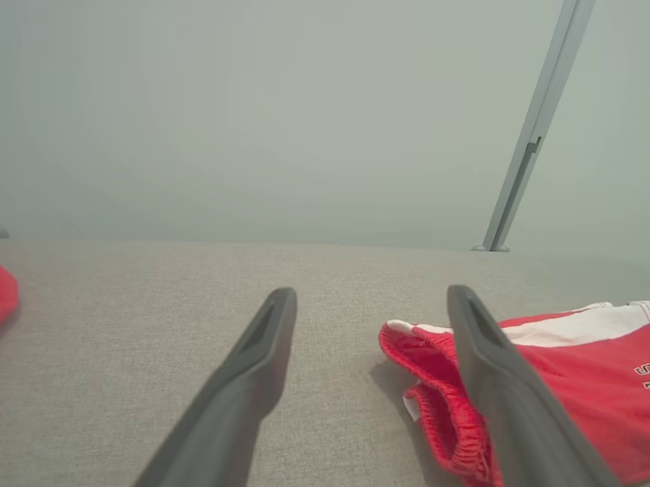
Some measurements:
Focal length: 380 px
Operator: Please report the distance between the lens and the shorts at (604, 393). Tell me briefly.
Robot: Maybe 23.3 centimetres.
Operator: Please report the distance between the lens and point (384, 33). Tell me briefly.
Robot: Maybe 63.6 centimetres.
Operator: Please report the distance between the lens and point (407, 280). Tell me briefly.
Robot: Maybe 39.6 centimetres.
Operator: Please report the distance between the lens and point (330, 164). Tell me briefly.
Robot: Maybe 72.0 centimetres.
